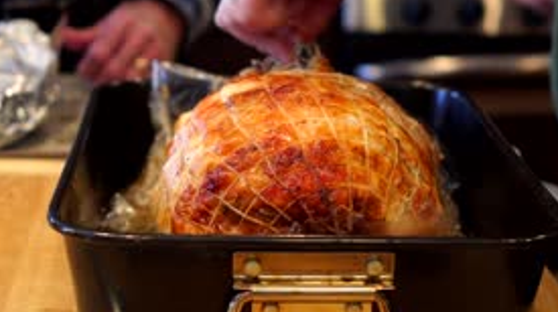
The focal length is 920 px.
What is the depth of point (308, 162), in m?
0.795
